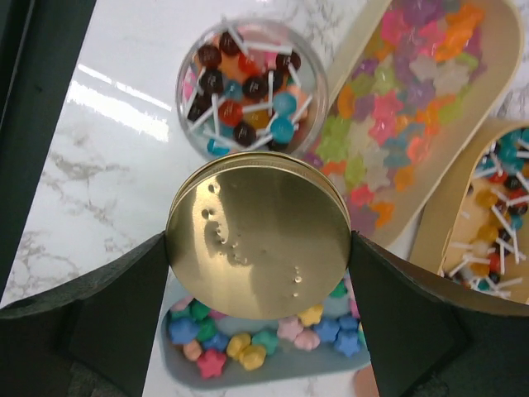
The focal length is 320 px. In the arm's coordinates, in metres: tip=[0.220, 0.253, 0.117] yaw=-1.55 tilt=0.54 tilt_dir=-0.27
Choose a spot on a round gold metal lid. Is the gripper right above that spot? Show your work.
Round gold metal lid: at (257, 208)
Spot straight below the gripper: (258, 244)
Gap right in the picture: about -0.003 m
Gap up in the picture: about 0.023 m
Picture right, in the arm's axes = (cos(yaw), sin(yaw)) = (cos(-1.55), sin(-1.55)) = (0.021, -1.000)
Picture up, in the arm's axes = (-sin(yaw), cos(yaw)) = (1.000, 0.021)
Move = gap right * picture right + gap up * picture up = -0.003 * (0.021, -1.000) + 0.023 * (1.000, 0.021) = (0.023, 0.003) m
New position = tip + move = (0.220, 0.253) + (0.023, 0.003) = (0.243, 0.256) m
Distance to move = sqrt(0.023^2 + 0.003^2) = 0.023 m
Lined up (within 0.02 m)? 0.023 >= 0.02, so no
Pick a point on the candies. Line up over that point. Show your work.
Candies: at (249, 83)
Spot straight below the gripper: (258, 244)
Gap right in the picture: about 0.005 m (measured in the arm's xy plane; from this camera angle, the point appears left of the landing spot)
Gap up in the picture: about 0.070 m
Picture right, in the arm's axes = (cos(yaw), sin(yaw)) = (cos(-1.55), sin(-1.55)) = (0.021, -1.000)
Picture up, in the arm's axes = (-sin(yaw), cos(yaw)) = (1.000, 0.021)
Move = gap right * picture right + gap up * picture up = 0.005 * (0.021, -1.000) + 0.070 * (1.000, 0.021) = (0.070, -0.004) m
New position = tip + move = (0.220, 0.253) + (0.070, -0.004) = (0.290, 0.249) m
Distance to move = sqrt(0.070^2 + (-0.004)^2) = 0.070 m
Lined up already (within 0.02 m)? 0.070 >= 0.02, so no
